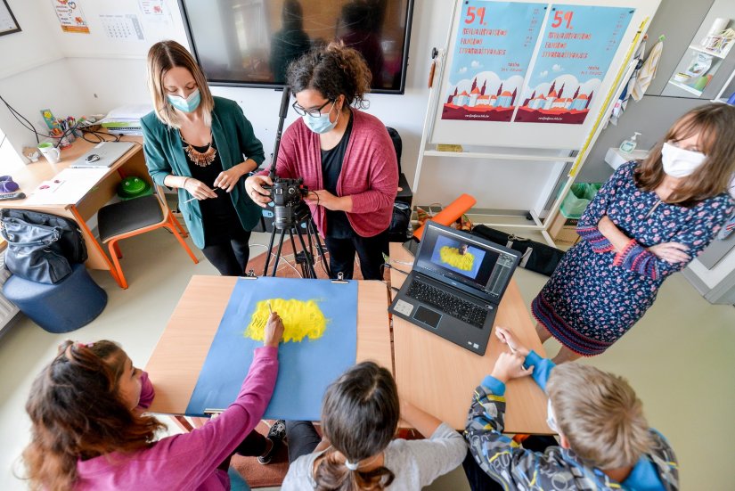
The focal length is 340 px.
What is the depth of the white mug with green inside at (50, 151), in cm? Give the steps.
Edge pixels: (41, 142), (58, 162)
Real span: about 17.1 cm
Span in pixels = sqrt((58 - 41)^2 + (162 - 142)^2) = 26 px
Distance = focal length * real span / span in pixels = 340 * 17.1 / 26 = 223.6 cm
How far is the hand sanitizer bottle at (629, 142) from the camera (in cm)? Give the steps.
Edge pixels: (636, 131), (627, 153)
Real span: about 17.9 cm
Span in pixels = sqrt((636 - 627)^2 + (153 - 131)^2) = 24 px
Distance = focal length * real span / span in pixels = 340 * 17.9 / 24 = 253.6 cm
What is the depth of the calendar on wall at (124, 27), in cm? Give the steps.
Edge pixels: (103, 26), (141, 26)
Real span: about 26.7 cm
Span in pixels = 141 - 103 = 38 px
Distance = focal length * real span / span in pixels = 340 * 26.7 / 38 = 238.9 cm
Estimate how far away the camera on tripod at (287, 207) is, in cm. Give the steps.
Edge pixels: (289, 178), (289, 229)
Real span: about 18.8 cm
Span in pixels = 229 - 178 = 51 px
Distance = focal length * real span / span in pixels = 340 * 18.8 / 51 = 125.3 cm
